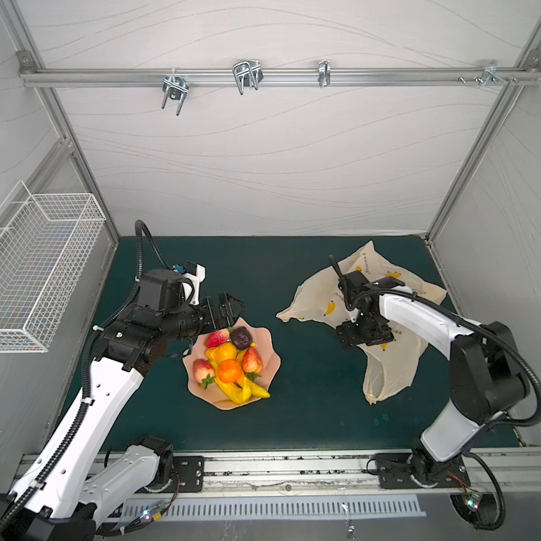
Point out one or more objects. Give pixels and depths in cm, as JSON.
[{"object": "yellow mango fruit", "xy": [226, 351], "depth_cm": 87.9}, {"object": "orange fruit", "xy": [229, 371], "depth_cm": 83.0}, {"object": "dark brown mangosteen fruit", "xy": [241, 338], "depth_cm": 89.6}, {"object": "aluminium crossbar rail", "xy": [270, 76], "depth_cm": 80.8}, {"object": "white wire basket", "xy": [12, 291], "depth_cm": 69.7}, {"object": "metal bolt clamp", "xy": [489, 75], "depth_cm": 79.1}]
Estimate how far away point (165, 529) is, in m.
0.702
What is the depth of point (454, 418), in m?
0.560
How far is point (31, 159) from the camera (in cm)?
82.5
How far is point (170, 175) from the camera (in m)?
1.064
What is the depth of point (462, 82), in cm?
79.9
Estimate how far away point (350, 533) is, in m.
0.683
